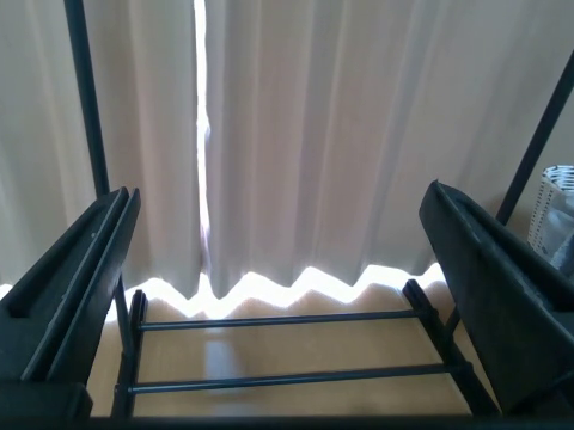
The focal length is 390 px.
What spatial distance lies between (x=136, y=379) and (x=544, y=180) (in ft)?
3.058

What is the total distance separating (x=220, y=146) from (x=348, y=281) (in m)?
0.538

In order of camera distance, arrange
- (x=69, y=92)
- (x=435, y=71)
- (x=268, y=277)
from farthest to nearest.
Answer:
(x=268, y=277) > (x=435, y=71) > (x=69, y=92)

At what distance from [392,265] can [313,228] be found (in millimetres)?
280

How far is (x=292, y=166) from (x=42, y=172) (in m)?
0.532

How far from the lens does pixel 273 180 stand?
88.5 cm

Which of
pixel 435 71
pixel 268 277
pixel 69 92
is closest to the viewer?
pixel 69 92

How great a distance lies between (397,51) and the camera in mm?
754

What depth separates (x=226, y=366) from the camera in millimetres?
877

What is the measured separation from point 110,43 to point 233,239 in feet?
1.636

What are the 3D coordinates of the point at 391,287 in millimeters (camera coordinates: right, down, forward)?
(289, 203, 1135)

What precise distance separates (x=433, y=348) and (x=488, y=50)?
0.670 m

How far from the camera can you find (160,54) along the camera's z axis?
0.684 meters

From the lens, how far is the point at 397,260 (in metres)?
1.113

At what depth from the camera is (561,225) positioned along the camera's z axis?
66.0cm

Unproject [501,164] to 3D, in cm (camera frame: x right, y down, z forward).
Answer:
(50.9, -12.3, 98.4)

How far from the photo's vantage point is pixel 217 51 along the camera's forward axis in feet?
2.203

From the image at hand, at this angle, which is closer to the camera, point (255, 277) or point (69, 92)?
point (69, 92)

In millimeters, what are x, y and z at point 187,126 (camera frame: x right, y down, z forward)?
(-198, -175, 748)

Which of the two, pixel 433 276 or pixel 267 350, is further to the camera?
pixel 433 276

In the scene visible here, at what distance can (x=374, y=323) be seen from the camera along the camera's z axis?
1022 mm

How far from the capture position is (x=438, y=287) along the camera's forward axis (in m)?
1.117

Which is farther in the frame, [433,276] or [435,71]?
[433,276]
